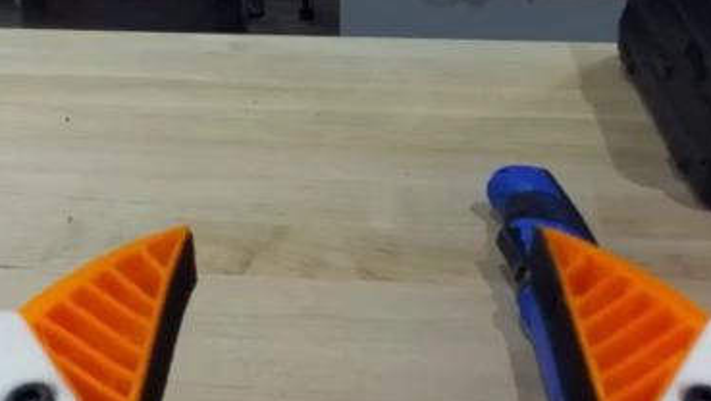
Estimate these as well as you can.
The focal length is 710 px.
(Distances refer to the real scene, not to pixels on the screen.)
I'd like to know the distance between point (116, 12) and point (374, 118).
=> 113 cm
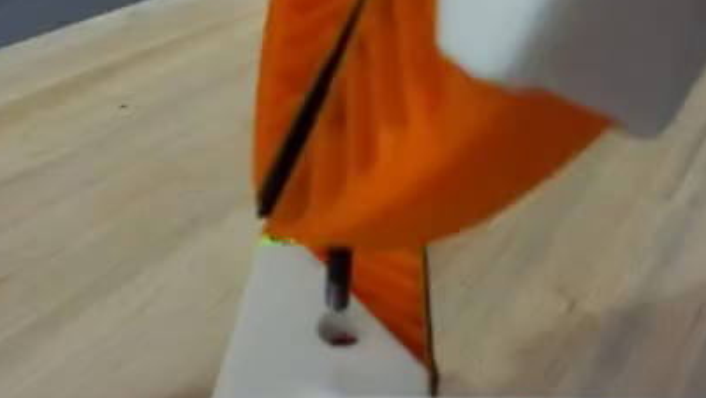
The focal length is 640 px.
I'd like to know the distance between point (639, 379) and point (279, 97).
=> 28 cm
